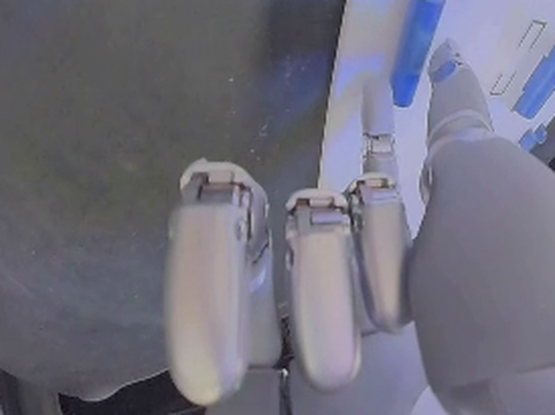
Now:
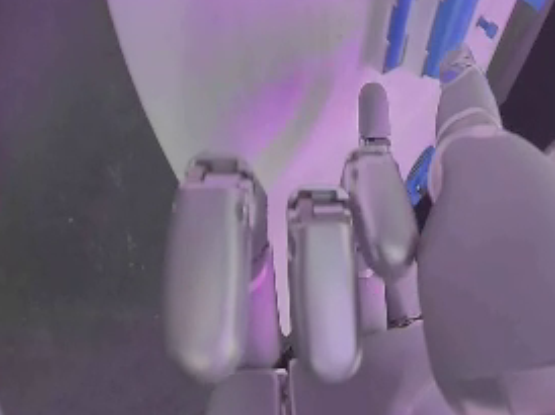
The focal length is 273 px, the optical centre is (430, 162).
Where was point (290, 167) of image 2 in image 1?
[396, 138]
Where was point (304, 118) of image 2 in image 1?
[424, 103]
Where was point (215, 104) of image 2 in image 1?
[381, 57]
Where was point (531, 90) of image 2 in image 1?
out of view
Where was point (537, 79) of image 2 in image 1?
out of view
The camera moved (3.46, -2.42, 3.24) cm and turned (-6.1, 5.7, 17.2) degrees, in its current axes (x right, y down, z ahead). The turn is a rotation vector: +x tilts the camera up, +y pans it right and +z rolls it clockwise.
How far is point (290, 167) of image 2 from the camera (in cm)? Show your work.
Match in image 1: (396, 138)
Lens distortion: too large to triangulate
Estimated depth ≈ 14.7 cm
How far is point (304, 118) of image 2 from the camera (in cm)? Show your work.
Match in image 1: (424, 103)
Lens distortion: too large to triangulate
Estimated depth ≈ 13.7 cm
